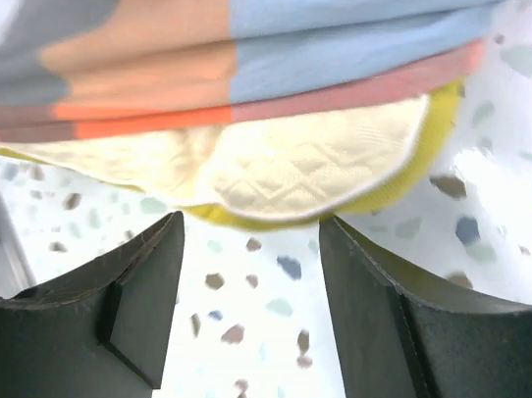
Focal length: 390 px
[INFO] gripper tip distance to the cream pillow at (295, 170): 1.1 inches
